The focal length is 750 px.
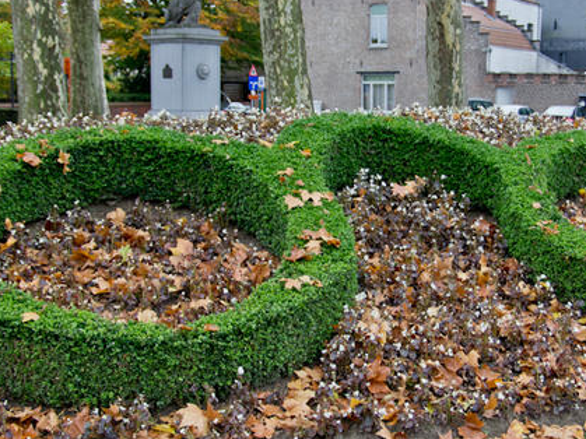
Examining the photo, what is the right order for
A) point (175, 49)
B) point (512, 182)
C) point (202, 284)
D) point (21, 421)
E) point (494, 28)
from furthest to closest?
point (494, 28) > point (175, 49) > point (512, 182) > point (202, 284) > point (21, 421)

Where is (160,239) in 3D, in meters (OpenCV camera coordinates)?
(-1.12, 0.17, 6.56)

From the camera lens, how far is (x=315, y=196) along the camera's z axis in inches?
253

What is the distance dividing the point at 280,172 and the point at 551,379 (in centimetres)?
292

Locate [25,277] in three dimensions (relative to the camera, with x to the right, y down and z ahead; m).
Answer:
(-2.02, 0.44, 5.96)

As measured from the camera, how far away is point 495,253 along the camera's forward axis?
690 cm

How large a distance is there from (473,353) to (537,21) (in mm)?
43108

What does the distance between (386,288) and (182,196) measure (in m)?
2.19

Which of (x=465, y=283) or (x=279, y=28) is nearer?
(x=465, y=283)

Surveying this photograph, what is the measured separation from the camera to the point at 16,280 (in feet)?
19.1

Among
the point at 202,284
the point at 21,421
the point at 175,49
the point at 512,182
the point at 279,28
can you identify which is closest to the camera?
the point at 21,421

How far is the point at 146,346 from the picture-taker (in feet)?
14.9

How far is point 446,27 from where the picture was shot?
1225 cm

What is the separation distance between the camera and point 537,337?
546 centimetres

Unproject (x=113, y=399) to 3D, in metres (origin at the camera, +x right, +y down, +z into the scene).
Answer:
(-1.05, 1.06, 4.61)

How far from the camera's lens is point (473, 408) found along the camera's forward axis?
470 centimetres

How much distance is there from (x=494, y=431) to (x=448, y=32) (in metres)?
8.99

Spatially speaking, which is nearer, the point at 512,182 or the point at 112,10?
the point at 512,182

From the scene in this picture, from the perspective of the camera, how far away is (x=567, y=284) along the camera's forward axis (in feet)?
20.4

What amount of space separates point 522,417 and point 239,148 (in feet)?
11.9

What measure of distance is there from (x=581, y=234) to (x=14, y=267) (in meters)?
4.70

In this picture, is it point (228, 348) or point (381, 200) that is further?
point (381, 200)

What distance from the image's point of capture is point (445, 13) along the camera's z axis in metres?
12.2
